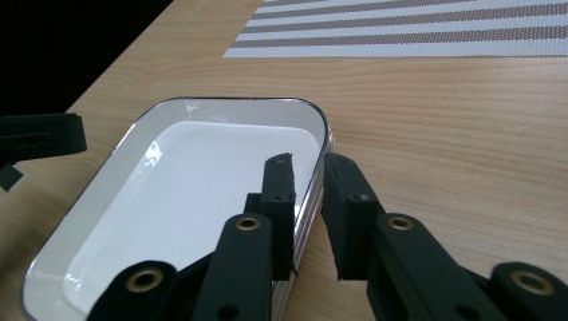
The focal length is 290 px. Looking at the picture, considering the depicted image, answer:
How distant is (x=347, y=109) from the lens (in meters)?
0.191

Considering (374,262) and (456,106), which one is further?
(456,106)

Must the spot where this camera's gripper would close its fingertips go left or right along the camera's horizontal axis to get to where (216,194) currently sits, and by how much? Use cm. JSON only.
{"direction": "left", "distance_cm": 5.0}

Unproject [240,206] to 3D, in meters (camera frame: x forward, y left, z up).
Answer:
(0.170, 0.025, -0.027)

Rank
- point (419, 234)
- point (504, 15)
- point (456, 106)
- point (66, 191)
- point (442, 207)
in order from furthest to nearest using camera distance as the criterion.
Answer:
point (66, 191)
point (504, 15)
point (456, 106)
point (442, 207)
point (419, 234)

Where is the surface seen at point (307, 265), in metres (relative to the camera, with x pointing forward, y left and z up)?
(0.144, -0.012, -0.052)

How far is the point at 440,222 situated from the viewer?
0.437ft

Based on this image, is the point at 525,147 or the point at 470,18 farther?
the point at 470,18

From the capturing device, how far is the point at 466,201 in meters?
0.134

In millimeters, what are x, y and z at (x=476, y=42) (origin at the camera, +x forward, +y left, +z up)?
(185, -123, 76)

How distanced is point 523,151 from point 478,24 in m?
0.103

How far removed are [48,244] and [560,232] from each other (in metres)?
0.261

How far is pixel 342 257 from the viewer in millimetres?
77

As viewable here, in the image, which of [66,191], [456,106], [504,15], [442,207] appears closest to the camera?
[442,207]

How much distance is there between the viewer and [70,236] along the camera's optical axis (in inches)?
7.29

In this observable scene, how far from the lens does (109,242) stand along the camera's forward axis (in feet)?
0.617

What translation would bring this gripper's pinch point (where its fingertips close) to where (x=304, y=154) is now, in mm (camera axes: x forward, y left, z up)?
(63, -4, 10)

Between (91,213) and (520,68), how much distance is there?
0.913 ft

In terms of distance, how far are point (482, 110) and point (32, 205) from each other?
352 mm

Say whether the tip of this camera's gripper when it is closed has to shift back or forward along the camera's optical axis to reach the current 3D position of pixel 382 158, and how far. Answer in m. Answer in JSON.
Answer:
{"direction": "forward", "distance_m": 0.049}

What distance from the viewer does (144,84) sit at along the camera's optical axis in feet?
1.018

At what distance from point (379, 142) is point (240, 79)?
0.139 m

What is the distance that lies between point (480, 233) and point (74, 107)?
1.338 ft

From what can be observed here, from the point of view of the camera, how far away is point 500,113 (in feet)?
0.500

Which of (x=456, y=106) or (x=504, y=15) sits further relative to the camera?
(x=504, y=15)

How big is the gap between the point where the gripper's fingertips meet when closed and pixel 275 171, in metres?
0.026

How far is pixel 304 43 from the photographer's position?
24.9 centimetres
